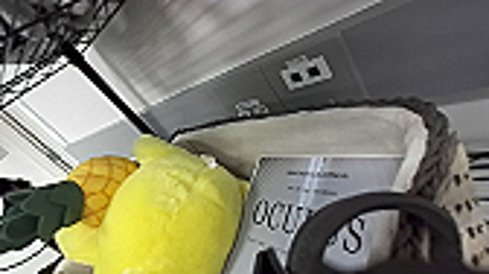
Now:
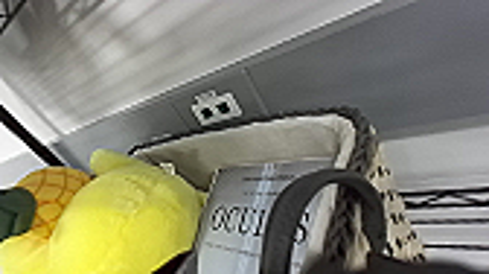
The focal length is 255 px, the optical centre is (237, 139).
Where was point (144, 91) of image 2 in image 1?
[228, 62]
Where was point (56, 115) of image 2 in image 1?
[145, 88]
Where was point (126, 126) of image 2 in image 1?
[212, 95]
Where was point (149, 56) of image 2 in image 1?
[238, 28]
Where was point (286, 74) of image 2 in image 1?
[385, 34]
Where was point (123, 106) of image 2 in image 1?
[206, 77]
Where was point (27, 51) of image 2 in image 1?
[126, 31]
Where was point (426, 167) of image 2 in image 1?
out of view
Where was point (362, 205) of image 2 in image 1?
moved
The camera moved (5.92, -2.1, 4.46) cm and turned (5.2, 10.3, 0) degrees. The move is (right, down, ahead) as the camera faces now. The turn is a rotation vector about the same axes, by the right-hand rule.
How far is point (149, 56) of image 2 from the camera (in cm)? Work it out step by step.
Same point in image 1: (238, 28)
Lens distortion: small
Without the rotation = (238, 28) rotated by (-5.2, -10.3, 0) degrees = (192, 53)
Shift in x = 192 − 149 = 43 px
Pixels from centre = 192 − 237 = -45 px
Depth = (focal length × move right − pixels from centre × move ahead) ÷ shift = (255 × 5.92 − (-45) × 4.46) ÷ 43 = (1509.6 − (-200.7)) ÷ 43 = 1710.3 ÷ 43 = 39.8 cm
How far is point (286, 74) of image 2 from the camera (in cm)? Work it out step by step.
Same point in image 1: (385, 34)
Lens distortion: small
Without the rotation = (385, 34) rotated by (-5.2, -10.3, 0) degrees = (326, 67)
Shift in x = 326 − 286 = 40 px
Pixels from centre = 326 − 237 = 89 px
Depth = (focal length × move right − pixels from centre × move ahead) ÷ shift = (255 × 5.92 − 89 × 4.46) ÷ 40 = (1509.6 − 396.94) ÷ 40 = 1112.66 ÷ 40 = 27.8 cm
